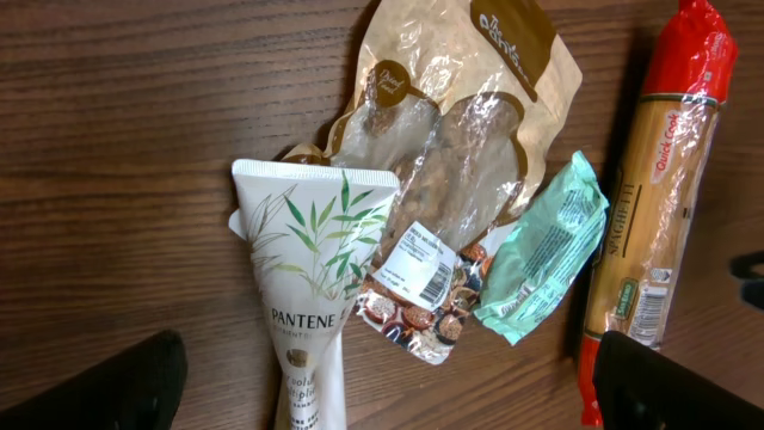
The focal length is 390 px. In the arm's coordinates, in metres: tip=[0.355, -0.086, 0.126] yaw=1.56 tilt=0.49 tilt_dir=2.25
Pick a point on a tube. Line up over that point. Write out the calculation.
Tube: pixel (314, 208)
Spot straight below the gripper: (304, 256)
Gap right in the image: about 0.006 m
Gap up in the image: about 0.022 m
Image right, in the arm's axes = (cos(yaw), sin(yaw)) = (cos(1.56), sin(1.56)) = (0.011, 1.000)
Image up, in the arm's axes = (-sin(yaw), cos(yaw)) = (-1.000, 0.011)
Move = gap right * image right + gap up * image up = 0.006 * (0.011, 1.000) + 0.022 * (-1.000, 0.011) = (-0.022, 0.006) m
New position = tip + move = (0.355, -0.086) + (-0.022, 0.006) = (0.333, -0.080) m
Length of the move = sqrt((-0.022)^2 + 0.006^2) = 0.023 m
Already lined up (within 0.02 m)? 0.023 >= 0.02, so no
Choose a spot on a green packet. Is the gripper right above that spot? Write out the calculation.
Green packet: pixel (550, 244)
Spot straight below the gripper: (304, 256)
Gap right in the image: about 0.162 m
Gap up in the image: about -0.009 m, after correcting for the viewing angle (in raw pixels, the point is above the landing spot)
Image right, in the arm's axes = (cos(yaw), sin(yaw)) = (cos(1.56), sin(1.56)) = (0.011, 1.000)
Image up, in the arm's axes = (-sin(yaw), cos(yaw)) = (-1.000, 0.011)
Move = gap right * image right + gap up * image up = 0.162 * (0.011, 1.000) + (-0.009) * (-1.000, 0.011) = (0.011, 0.162) m
New position = tip + move = (0.355, -0.086) + (0.011, 0.162) = (0.366, 0.076) m
Length of the move = sqrt(0.011^2 + 0.162^2) = 0.162 m
Lined up (within 0.02 m)? 0.162 >= 0.02, so no
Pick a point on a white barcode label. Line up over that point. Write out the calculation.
White barcode label: pixel (414, 272)
Spot straight below the gripper: (304, 256)
Gap right in the image: about 0.065 m
Gap up in the image: about -0.019 m
Image right, in the arm's axes = (cos(yaw), sin(yaw)) = (cos(1.56), sin(1.56)) = (0.011, 1.000)
Image up, in the arm's axes = (-sin(yaw), cos(yaw)) = (-1.000, 0.011)
Move = gap right * image right + gap up * image up = 0.065 * (0.011, 1.000) + (-0.019) * (-1.000, 0.011) = (0.020, 0.065) m
New position = tip + move = (0.355, -0.086) + (0.020, 0.065) = (0.375, -0.021) m
Length of the move = sqrt(0.020^2 + 0.065^2) = 0.068 m
Already lined up (within 0.02 m)? 0.068 >= 0.02, so no
